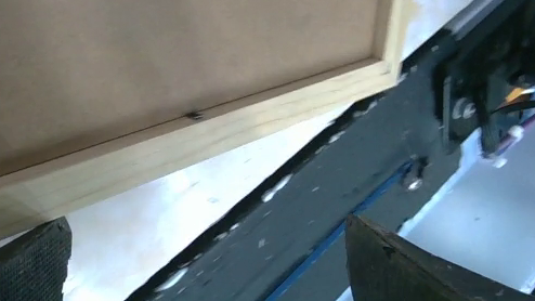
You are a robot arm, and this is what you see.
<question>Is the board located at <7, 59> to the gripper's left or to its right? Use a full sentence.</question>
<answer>With the gripper as reference, the board located at <7, 59> sits to the left.</answer>
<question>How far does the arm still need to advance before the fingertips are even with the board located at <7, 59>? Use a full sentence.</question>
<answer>To be level with the board located at <7, 59>, the gripper must still advance 1.6 centimetres.</answer>
